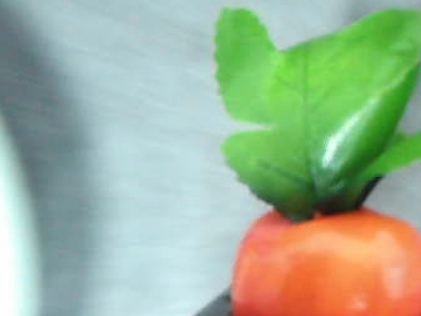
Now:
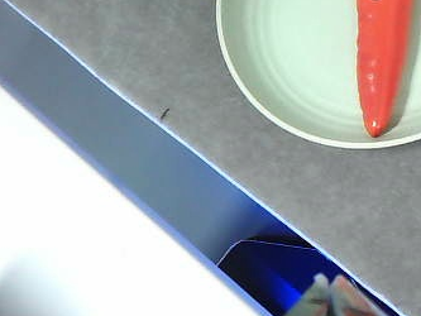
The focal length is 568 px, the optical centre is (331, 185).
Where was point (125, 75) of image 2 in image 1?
out of view
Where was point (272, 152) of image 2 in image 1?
out of view
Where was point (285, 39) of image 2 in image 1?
out of view
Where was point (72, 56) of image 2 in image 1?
out of view
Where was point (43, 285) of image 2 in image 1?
out of view
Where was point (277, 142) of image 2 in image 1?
out of view
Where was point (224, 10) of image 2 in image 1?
out of view
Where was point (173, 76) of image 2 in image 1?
out of view
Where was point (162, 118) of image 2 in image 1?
out of view
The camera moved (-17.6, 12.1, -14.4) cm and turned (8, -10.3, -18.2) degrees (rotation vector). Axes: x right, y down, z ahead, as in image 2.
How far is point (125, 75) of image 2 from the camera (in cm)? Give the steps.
In image 1: out of view, so can't triangulate
Depth ≈ 39.9 cm
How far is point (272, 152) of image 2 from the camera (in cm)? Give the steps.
In image 1: out of view, so can't triangulate
Depth ≈ 36.4 cm
